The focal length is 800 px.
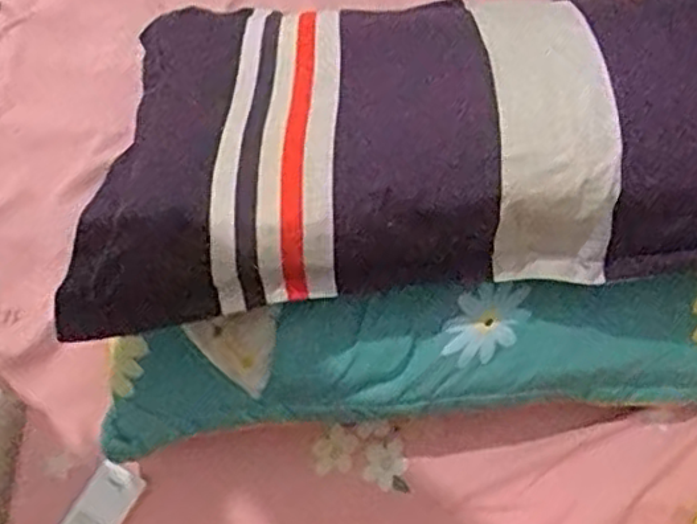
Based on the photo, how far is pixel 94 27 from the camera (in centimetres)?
96.0

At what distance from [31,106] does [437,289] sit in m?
0.52

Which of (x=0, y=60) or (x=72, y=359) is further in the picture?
(x=0, y=60)

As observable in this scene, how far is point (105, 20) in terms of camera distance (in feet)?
3.15

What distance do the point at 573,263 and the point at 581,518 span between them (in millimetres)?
260

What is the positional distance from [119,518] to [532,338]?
431mm

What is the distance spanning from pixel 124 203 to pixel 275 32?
238 millimetres

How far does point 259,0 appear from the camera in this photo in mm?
921

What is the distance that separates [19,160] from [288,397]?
0.42 m

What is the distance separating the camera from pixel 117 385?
761 mm

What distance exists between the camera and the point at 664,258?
2.228 ft

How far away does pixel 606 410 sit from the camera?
76.0 centimetres

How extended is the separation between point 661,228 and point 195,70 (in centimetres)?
47.4

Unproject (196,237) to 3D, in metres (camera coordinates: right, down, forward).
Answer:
(-0.120, -0.019, 0.652)

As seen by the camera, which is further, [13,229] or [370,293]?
[13,229]

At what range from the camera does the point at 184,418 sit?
0.75 meters

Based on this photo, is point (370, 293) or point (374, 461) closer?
point (370, 293)

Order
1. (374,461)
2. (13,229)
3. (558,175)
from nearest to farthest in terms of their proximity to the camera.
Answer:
1. (558,175)
2. (374,461)
3. (13,229)

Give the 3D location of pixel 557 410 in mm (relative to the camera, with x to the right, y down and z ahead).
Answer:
(205, 146, 762)

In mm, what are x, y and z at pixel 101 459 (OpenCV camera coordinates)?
(-241, 195, 800)

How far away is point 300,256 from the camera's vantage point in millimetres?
652

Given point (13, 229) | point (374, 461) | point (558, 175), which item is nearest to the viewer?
point (558, 175)

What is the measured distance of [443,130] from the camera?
26.93 inches
